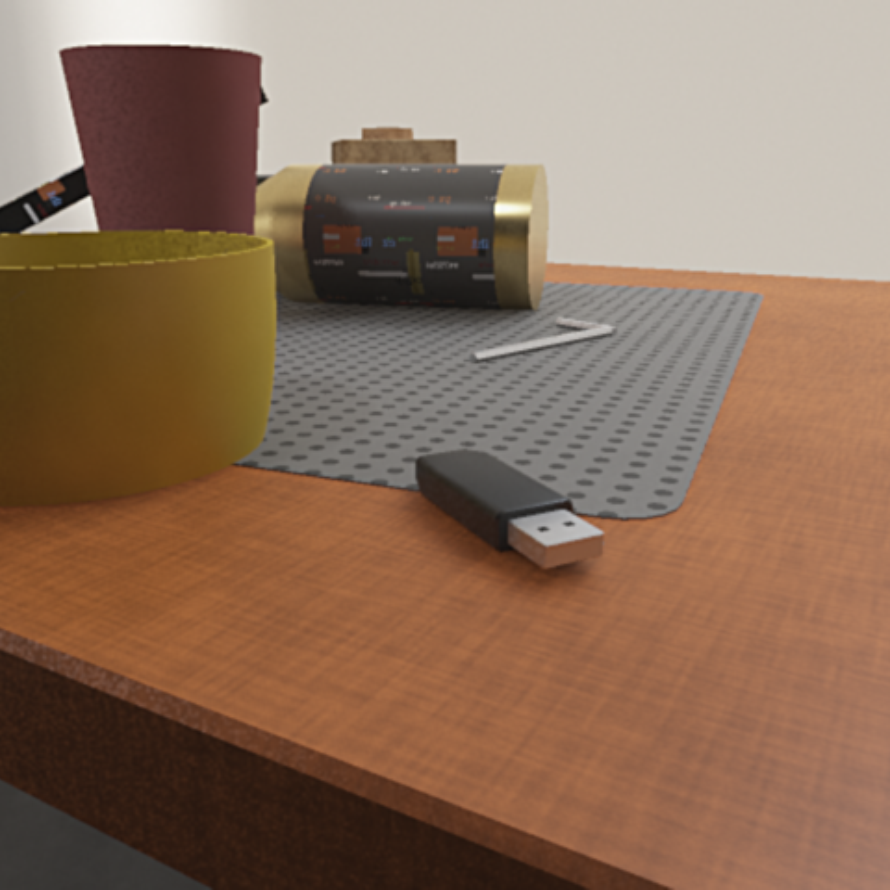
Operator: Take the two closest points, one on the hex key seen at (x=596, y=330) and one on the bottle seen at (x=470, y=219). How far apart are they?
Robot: 2 centimeters
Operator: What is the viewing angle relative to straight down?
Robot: 72°
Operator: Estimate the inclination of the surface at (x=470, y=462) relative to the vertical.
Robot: 89°
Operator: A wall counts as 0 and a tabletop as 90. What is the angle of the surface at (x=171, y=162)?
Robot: 6°
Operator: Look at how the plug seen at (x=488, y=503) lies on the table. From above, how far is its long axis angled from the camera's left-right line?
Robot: 63°
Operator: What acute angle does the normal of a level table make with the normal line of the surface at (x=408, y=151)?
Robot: 90°
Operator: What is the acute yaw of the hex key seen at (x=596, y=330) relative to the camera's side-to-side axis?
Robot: 43°
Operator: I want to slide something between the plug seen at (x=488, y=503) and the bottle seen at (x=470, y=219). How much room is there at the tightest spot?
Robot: 21 centimeters
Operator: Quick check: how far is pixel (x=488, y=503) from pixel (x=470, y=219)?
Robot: 25 centimeters
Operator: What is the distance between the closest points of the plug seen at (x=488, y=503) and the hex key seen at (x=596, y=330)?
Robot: 12 centimeters
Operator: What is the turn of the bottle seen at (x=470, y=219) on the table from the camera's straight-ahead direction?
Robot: 76°
